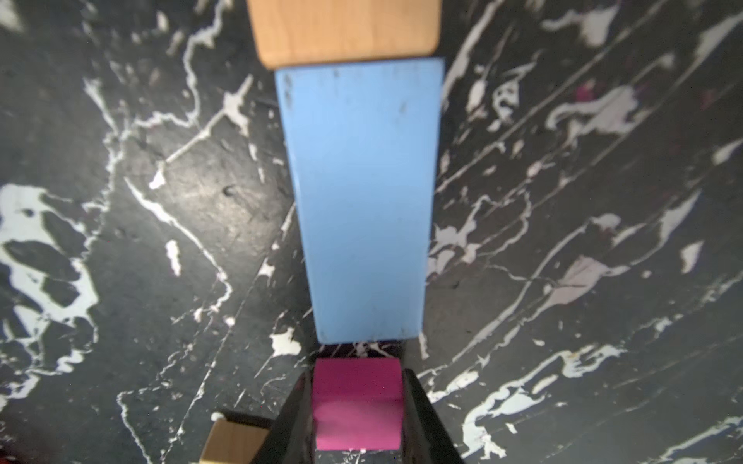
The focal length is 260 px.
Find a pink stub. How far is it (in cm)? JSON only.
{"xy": [357, 387], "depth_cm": 8.1}
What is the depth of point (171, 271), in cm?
7.6
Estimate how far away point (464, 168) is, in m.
0.07
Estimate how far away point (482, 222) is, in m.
0.07
